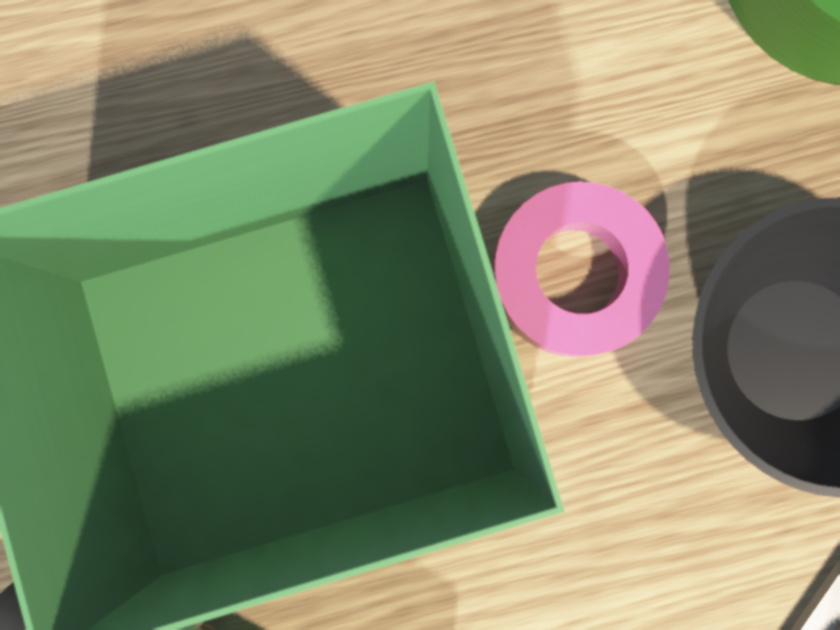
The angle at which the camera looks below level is 86°.
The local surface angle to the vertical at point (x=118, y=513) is 0°.
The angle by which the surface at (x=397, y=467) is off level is 0°.
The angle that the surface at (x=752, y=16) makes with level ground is 90°.
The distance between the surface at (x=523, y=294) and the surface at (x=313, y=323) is 7.6 cm.
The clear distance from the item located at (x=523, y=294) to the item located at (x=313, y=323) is 1.0 cm.
